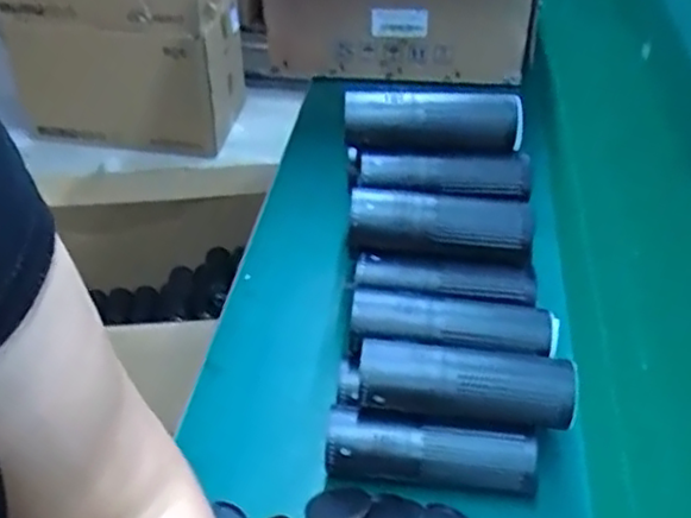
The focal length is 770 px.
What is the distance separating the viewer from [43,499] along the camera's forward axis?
0.291 meters

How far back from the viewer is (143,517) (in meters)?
0.310

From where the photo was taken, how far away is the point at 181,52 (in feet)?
7.187

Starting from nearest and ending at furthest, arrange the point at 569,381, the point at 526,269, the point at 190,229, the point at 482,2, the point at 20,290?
the point at 20,290
the point at 569,381
the point at 526,269
the point at 482,2
the point at 190,229

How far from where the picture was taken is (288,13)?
3.724 ft

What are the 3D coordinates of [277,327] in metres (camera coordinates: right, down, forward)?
(-0.070, 0.070, 0.792)

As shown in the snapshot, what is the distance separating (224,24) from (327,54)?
132.7 centimetres

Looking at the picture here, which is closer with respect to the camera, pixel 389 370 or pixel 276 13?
pixel 389 370

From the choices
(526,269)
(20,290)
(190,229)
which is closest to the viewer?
(20,290)

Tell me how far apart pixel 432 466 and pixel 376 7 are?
2.435 ft

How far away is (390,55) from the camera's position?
1.176 metres

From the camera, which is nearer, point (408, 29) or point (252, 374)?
point (252, 374)

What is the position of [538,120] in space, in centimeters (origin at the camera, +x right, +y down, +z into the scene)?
(28.0, -20.2, 113.7)

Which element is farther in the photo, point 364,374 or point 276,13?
point 276,13

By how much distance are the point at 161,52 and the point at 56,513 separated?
2.122m

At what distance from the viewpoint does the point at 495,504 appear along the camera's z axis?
0.619m

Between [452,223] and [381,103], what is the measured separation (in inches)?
5.38

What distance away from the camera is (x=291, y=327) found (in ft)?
2.604

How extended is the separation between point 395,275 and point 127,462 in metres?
0.426

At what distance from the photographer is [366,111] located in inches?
28.73

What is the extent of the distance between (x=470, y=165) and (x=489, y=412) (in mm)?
241

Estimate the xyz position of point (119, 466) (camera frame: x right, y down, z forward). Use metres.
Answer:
(-0.087, 0.080, 0.297)

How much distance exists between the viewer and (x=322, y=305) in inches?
32.97
